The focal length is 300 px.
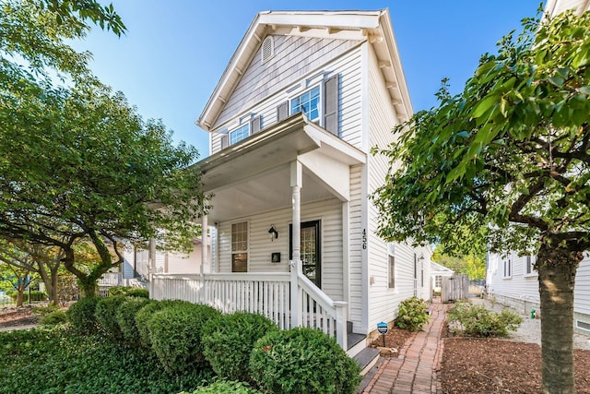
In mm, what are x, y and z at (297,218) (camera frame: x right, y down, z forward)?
(34, 308, 4371)

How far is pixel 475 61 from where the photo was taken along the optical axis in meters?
3.14

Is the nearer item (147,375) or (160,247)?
(147,375)

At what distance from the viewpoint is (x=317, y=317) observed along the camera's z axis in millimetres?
3848

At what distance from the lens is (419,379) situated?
13.6 ft

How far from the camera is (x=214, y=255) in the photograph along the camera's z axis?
31.2 feet

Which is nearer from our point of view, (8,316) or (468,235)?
(468,235)

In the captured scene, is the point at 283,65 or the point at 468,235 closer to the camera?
the point at 468,235

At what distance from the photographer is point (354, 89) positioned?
6449 mm

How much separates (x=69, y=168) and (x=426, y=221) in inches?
196

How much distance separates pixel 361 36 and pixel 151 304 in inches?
265

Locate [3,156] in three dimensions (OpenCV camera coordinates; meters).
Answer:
(-3.95, -0.55, 4.07)

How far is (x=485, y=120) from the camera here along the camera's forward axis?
3.92 feet

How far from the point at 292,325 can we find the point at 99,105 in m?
5.64

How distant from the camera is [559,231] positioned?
115 inches

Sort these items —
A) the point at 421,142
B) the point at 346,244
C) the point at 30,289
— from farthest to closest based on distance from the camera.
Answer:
the point at 30,289 > the point at 346,244 > the point at 421,142

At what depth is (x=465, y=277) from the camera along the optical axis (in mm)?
15570

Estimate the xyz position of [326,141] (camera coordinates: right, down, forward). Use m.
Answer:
(0.50, -0.88, 4.77)

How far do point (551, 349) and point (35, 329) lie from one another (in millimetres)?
10579

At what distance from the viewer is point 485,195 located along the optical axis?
10.3 ft

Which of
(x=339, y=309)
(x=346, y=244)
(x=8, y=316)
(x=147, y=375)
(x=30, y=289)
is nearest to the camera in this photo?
(x=339, y=309)

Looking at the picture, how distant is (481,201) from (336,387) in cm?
234

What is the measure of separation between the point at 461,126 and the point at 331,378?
2623mm
